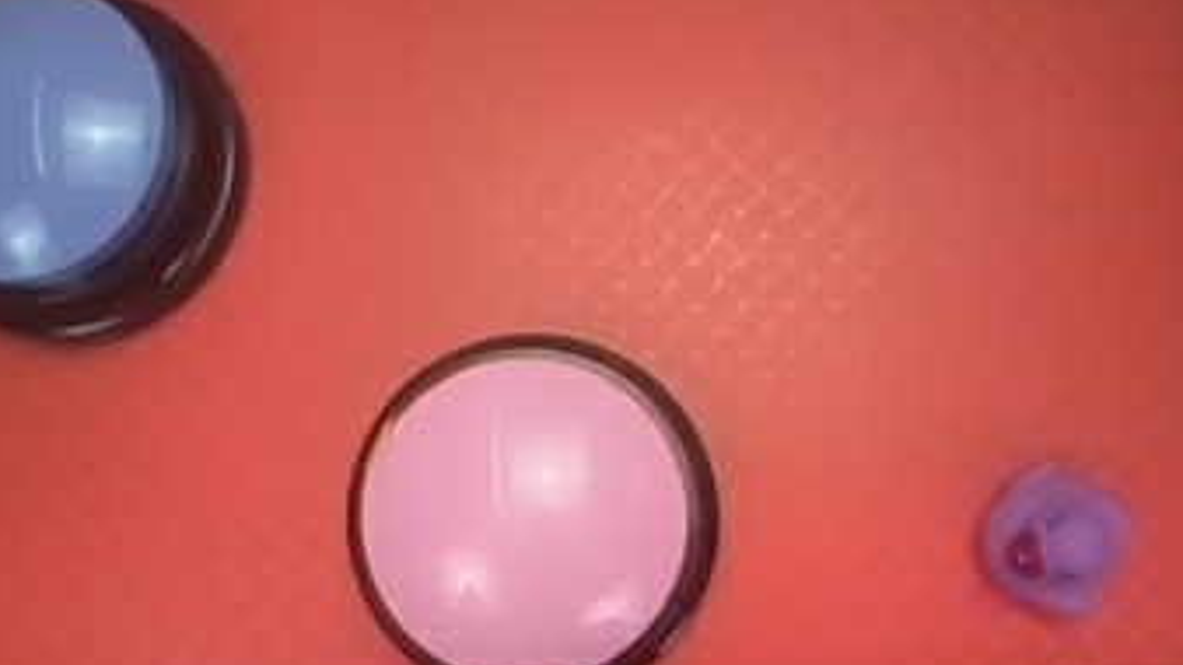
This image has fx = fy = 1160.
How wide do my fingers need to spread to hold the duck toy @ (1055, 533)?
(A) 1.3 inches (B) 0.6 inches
(A)

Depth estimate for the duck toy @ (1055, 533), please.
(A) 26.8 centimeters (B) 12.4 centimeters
(A)

